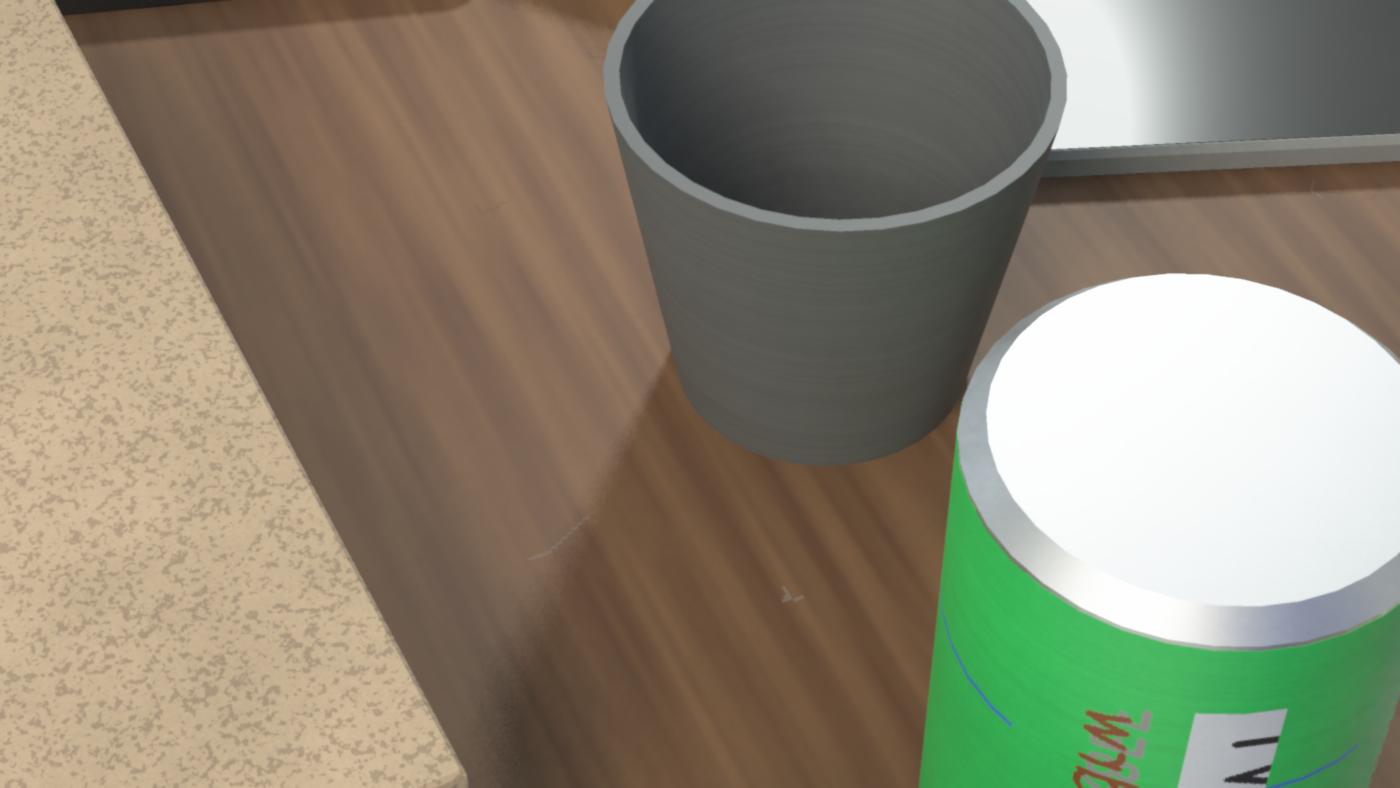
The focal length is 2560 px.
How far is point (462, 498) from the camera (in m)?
0.513
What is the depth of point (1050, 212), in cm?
57.1
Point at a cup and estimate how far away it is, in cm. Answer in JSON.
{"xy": [836, 144], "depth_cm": 53.9}
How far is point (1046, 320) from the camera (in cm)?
39.3
